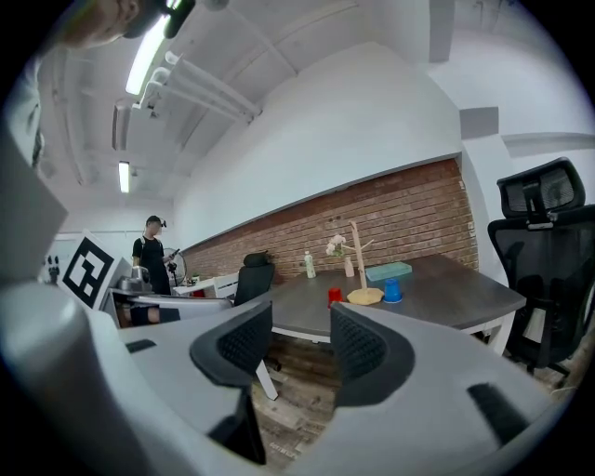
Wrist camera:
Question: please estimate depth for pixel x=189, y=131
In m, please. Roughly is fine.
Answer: 1.78 m

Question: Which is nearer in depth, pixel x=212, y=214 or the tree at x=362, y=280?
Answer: the tree at x=362, y=280

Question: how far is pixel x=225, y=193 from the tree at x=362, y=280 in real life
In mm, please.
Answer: 2009 mm

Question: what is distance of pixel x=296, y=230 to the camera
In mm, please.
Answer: 1400 mm

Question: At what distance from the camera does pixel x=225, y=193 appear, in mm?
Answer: 1851 mm

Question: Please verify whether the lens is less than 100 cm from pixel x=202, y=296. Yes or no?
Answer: no

